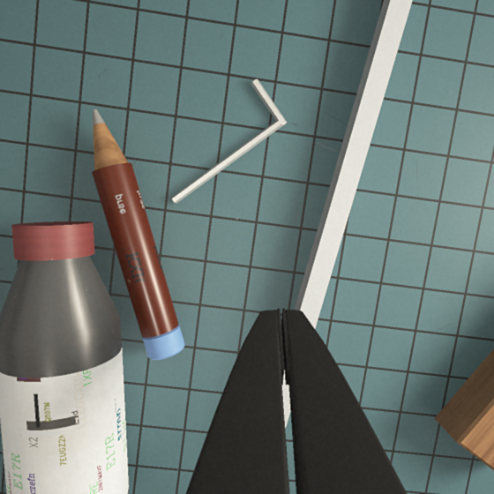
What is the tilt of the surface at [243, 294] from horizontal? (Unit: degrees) ~0°
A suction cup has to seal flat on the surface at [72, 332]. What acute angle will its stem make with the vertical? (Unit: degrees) ~39°
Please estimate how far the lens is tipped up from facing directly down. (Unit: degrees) ~7°
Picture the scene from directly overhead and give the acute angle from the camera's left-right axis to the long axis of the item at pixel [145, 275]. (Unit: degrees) ~75°
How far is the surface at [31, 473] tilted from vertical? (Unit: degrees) ~78°
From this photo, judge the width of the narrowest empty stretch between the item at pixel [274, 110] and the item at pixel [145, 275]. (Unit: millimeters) ~13 mm
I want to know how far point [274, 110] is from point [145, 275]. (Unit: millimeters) ~93 mm
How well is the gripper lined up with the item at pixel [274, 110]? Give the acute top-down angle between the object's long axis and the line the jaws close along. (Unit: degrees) ~35°
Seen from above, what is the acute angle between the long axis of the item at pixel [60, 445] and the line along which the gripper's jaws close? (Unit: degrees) ~90°
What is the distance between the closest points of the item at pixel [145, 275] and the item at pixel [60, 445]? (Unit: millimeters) ~6 mm
